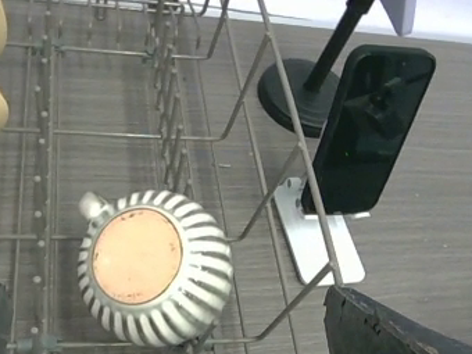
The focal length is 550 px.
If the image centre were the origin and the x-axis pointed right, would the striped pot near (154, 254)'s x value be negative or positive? negative
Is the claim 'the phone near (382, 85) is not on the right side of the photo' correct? no
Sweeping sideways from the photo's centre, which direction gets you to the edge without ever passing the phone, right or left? left
